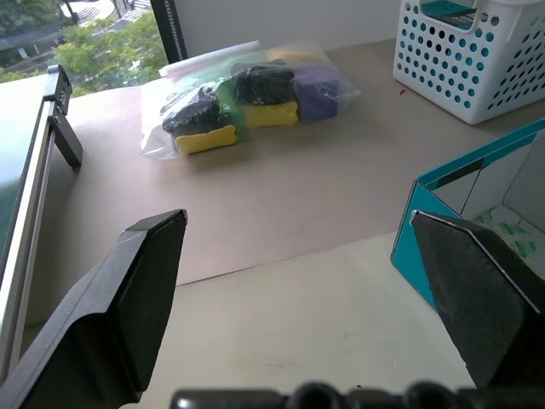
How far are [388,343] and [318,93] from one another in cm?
28.8

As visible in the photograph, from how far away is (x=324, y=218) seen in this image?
0.32 m

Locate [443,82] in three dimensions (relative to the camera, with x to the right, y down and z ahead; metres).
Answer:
(0.208, -0.152, 0.404)

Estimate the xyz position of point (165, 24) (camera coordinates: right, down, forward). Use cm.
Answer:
(-23.6, -40.2, 73.0)

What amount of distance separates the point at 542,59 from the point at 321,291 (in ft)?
1.15

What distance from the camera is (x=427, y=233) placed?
96 mm

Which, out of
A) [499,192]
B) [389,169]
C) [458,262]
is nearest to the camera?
[458,262]

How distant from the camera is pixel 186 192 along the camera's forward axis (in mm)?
359

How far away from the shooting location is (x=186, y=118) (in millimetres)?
377

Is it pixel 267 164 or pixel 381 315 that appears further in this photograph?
pixel 267 164

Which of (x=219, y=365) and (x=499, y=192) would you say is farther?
(x=499, y=192)

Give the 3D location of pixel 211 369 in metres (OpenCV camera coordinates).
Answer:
(-0.042, 0.112, 0.229)

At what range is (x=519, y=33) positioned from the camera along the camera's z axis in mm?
314

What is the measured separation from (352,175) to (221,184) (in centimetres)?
14.1

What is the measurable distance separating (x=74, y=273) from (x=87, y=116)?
302 mm

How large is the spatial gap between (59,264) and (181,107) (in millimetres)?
207

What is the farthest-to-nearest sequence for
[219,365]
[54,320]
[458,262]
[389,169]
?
[389,169] → [219,365] → [458,262] → [54,320]

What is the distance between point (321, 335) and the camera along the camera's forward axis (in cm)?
23.8

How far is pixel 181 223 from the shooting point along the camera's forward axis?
0.10m

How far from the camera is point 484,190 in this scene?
265 mm

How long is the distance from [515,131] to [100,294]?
0.909 feet

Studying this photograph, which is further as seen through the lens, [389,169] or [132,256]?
[389,169]

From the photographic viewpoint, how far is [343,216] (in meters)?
0.32
